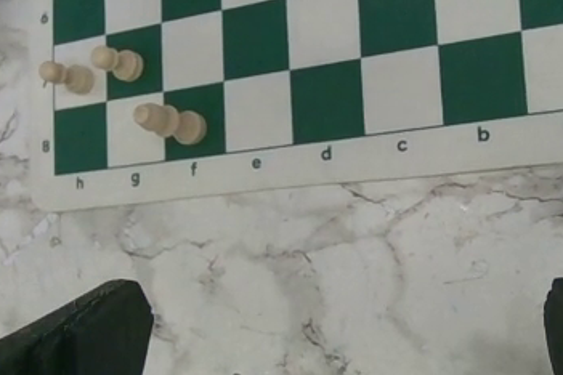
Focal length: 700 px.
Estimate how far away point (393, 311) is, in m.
0.31
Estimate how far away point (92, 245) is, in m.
0.38
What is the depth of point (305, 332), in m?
0.33
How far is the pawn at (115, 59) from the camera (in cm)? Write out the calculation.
Physical size ≈ 2.6 cm
Endpoints: (94, 49), (141, 73)
Size in pixels = √((141 - 94)² + (73 - 49)²) = 53 px
Distance = focal length · physical size / size in pixels = 700 · 2.6 / 53 = 34.3 cm
